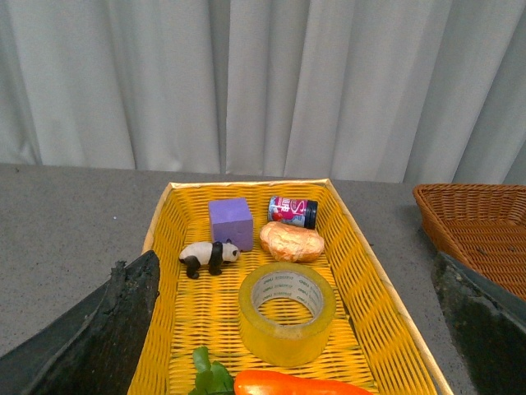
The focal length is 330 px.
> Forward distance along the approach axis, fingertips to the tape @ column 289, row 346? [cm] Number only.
13.4
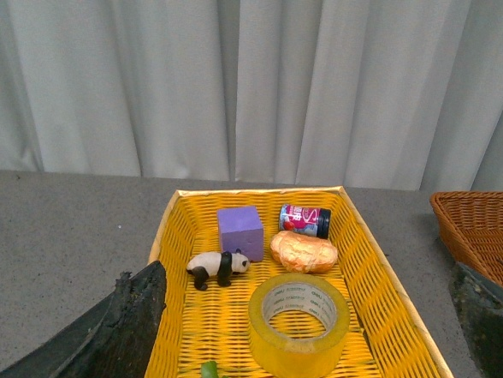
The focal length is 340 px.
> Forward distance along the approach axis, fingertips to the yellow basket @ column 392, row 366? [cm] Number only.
14.7
